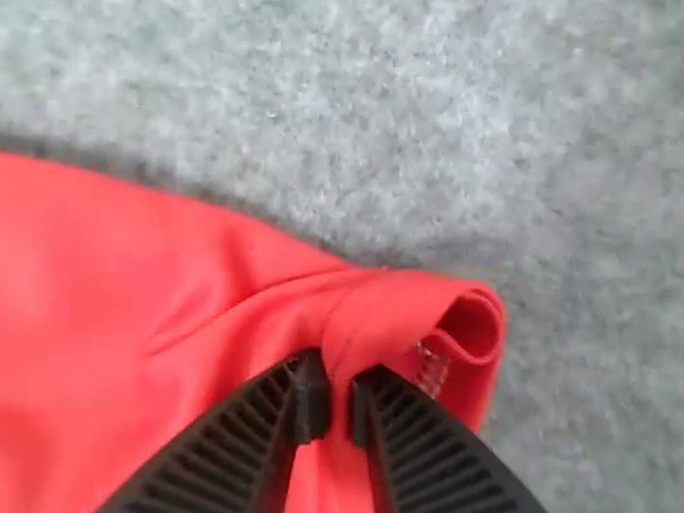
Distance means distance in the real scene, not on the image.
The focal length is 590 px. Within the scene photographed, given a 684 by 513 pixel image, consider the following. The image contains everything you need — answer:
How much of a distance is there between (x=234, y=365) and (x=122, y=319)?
2.4 cm

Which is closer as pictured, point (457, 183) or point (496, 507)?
point (496, 507)

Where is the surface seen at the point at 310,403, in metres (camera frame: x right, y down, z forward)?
(-0.006, 0.029, 0.116)

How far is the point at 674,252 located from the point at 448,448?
0.265ft

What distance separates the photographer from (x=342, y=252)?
13.2 centimetres

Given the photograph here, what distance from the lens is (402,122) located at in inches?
5.12

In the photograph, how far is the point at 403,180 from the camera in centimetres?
13.1

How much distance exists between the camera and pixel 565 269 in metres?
0.136

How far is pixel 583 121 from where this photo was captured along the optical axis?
13.3 centimetres

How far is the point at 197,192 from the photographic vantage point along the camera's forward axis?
129 mm

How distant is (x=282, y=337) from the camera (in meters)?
0.127

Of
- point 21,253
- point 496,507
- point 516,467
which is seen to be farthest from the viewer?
point 516,467

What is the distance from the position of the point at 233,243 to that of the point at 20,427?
56 millimetres

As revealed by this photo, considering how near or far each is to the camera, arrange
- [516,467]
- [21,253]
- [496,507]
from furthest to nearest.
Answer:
[516,467] → [21,253] → [496,507]

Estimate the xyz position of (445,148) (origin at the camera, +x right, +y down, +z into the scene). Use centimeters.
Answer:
(2.3, -2.4, 13.1)

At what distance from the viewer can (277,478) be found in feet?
0.327

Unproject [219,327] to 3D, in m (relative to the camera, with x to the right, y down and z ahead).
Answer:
(-0.025, 0.015, 0.123)

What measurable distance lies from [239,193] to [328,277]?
0.027 m

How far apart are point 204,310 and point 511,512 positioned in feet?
0.234

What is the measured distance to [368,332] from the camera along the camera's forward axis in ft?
0.391

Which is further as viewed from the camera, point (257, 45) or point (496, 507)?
point (257, 45)

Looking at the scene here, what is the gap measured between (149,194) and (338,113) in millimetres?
43
